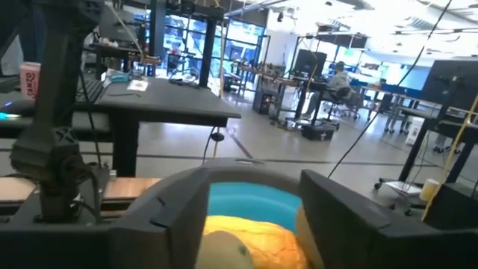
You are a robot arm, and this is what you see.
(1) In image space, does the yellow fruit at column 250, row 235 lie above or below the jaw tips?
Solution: below
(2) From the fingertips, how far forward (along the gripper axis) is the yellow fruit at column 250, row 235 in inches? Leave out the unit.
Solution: 2.5
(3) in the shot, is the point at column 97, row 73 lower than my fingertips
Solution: no
